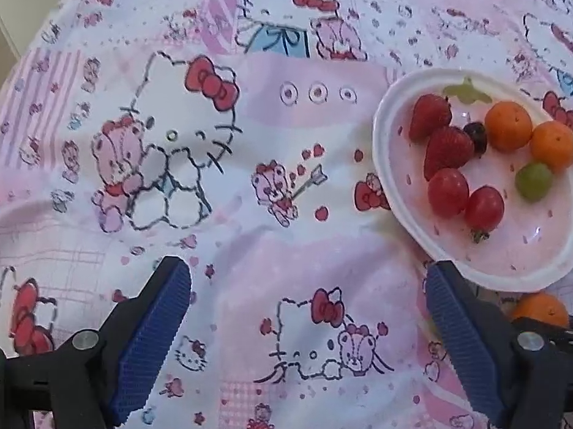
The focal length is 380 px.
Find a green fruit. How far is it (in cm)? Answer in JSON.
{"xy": [534, 179], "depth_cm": 26.0}
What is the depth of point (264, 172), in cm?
25.6
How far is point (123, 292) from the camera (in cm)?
16.8
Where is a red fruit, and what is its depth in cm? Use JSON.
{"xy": [431, 110], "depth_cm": 27.3}
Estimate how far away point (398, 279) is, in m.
0.218
